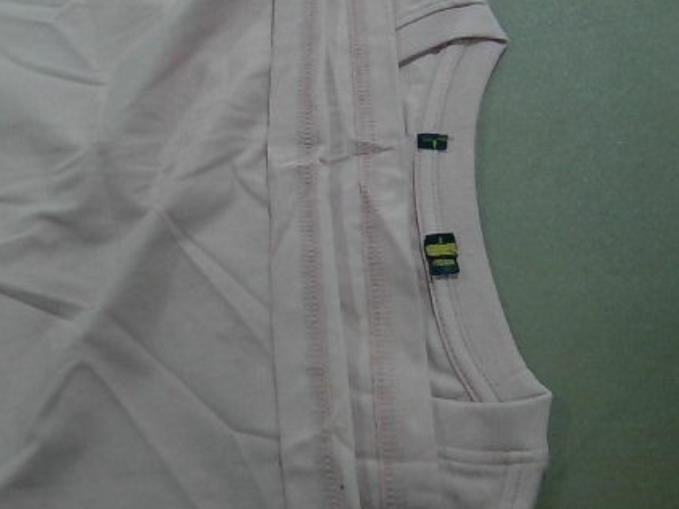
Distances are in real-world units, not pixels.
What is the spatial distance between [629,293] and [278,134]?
0.15 meters

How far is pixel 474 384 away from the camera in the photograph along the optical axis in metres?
0.27

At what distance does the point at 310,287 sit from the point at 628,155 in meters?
0.14

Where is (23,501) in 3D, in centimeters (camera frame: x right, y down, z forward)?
(-11.4, 8.9, 26.8)

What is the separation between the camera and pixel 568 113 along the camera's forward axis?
308 millimetres

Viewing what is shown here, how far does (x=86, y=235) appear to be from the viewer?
30.6cm

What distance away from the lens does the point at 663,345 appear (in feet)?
0.88

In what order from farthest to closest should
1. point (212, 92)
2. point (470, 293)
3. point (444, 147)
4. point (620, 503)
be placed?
point (212, 92) → point (444, 147) → point (470, 293) → point (620, 503)

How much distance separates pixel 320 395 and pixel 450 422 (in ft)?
0.16

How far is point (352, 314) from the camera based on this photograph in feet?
0.93

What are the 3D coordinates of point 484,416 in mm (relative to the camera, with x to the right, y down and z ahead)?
(51, 57, 265)

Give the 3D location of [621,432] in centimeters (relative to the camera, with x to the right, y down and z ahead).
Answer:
(9.6, 6.1, 26.0)

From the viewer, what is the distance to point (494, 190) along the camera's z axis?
29.8cm

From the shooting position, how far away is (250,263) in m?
0.30

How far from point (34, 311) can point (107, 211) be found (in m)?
0.05

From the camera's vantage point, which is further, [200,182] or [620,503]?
[200,182]

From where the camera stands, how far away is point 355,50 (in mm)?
328

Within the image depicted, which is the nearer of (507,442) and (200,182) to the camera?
(507,442)

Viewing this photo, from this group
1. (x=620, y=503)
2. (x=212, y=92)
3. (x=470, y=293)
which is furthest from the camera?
(x=212, y=92)

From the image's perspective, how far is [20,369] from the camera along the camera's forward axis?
0.941 feet

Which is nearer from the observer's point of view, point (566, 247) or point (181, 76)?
point (566, 247)

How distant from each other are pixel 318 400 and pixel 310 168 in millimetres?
96

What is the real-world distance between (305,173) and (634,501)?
0.17 metres
